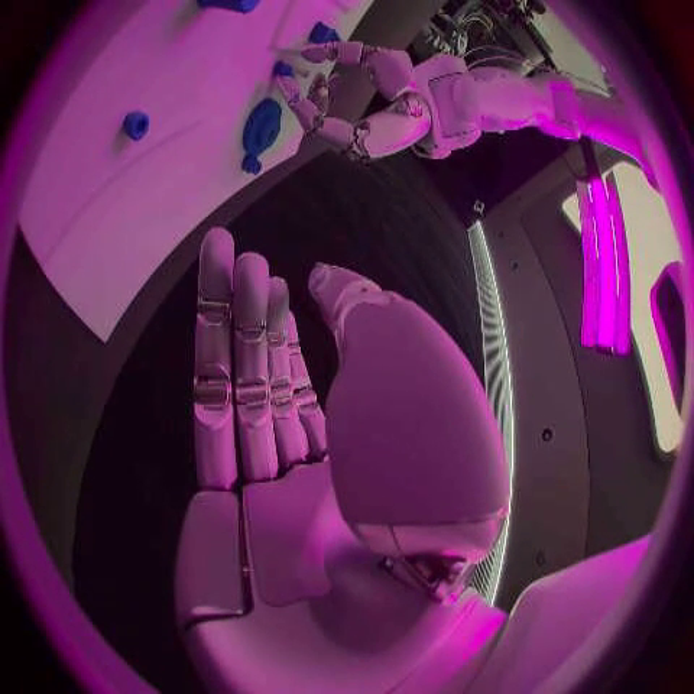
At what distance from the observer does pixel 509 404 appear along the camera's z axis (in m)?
1.262

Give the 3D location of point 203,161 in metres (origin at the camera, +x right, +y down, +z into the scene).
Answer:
(-0.139, -0.147, 0.131)

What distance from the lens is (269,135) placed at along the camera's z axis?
177 mm

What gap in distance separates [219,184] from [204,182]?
0.030 m

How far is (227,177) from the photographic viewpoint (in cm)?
18.5

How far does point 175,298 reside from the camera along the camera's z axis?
21.0cm

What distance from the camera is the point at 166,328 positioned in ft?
0.655

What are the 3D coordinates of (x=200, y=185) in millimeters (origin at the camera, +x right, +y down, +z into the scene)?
(-153, -138, 149)

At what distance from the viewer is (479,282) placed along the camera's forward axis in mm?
1975

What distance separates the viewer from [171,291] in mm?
203

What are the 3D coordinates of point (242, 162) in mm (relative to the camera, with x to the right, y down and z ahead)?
(-129, -190, 190)

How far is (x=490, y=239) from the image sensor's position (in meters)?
1.941

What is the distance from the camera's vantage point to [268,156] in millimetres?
238
